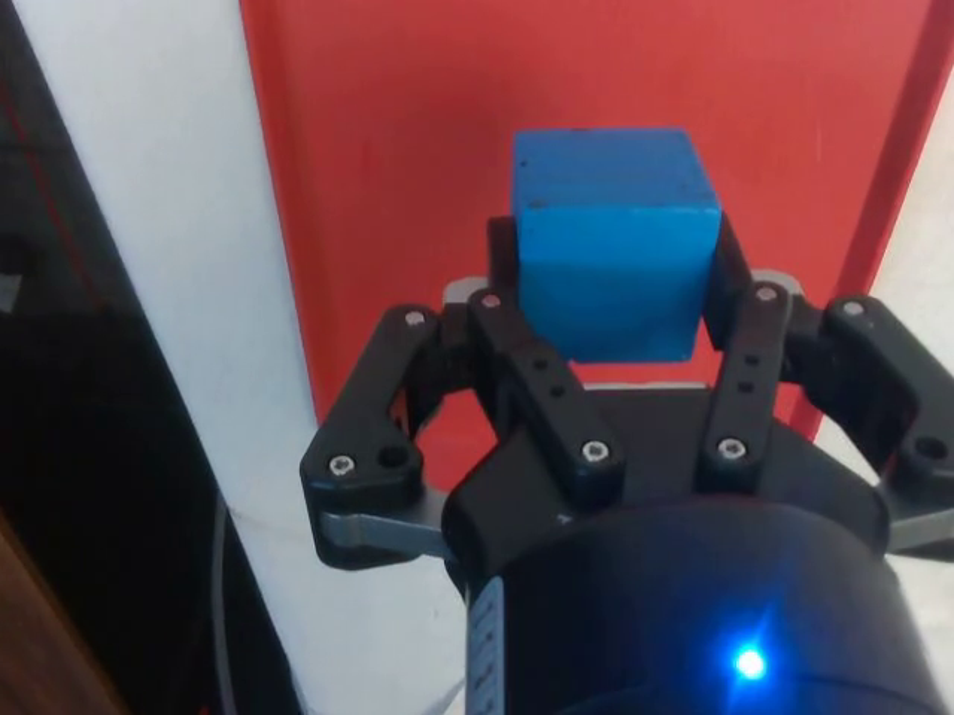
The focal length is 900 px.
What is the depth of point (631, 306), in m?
0.206
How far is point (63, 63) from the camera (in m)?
0.375
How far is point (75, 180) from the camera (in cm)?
137.0
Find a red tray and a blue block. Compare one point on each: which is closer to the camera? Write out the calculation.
Red tray: at (386, 163), depth ~ 38.9 cm
Blue block: at (613, 240), depth ~ 19.4 cm
Depths: 19.4 < 38.9
Answer: blue block
